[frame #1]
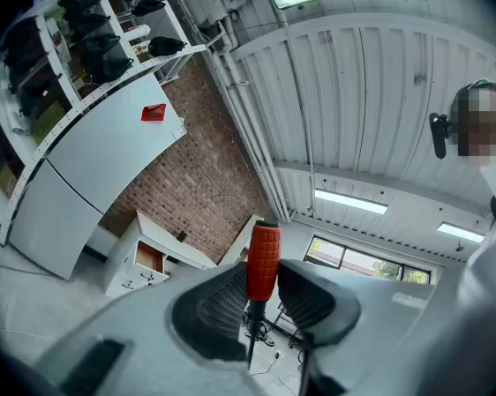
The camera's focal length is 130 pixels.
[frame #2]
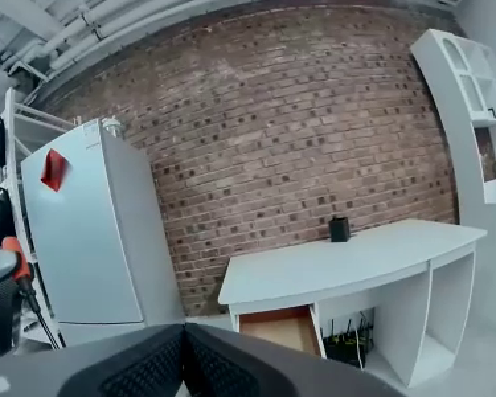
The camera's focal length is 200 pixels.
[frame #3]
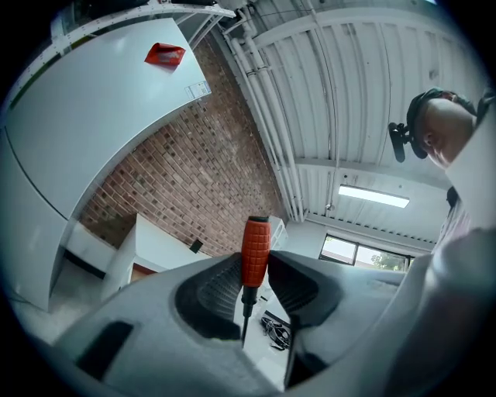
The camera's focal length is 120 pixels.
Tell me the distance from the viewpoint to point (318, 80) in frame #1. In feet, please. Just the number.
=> 3.7
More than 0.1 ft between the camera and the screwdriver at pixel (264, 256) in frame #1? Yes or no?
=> Yes
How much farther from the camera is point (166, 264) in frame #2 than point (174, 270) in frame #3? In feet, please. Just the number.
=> 3.2
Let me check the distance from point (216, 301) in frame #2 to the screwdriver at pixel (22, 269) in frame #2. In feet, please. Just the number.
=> 4.2
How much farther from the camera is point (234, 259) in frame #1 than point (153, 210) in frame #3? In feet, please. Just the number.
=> 4.8
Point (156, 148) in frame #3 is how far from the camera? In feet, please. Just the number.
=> 2.6
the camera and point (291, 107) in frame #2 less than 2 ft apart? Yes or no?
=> No
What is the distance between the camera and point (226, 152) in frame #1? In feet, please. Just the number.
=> 6.7
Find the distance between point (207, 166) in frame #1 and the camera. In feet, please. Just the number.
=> 6.0
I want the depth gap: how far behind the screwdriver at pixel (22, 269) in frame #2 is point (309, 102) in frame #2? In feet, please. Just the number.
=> 3.9
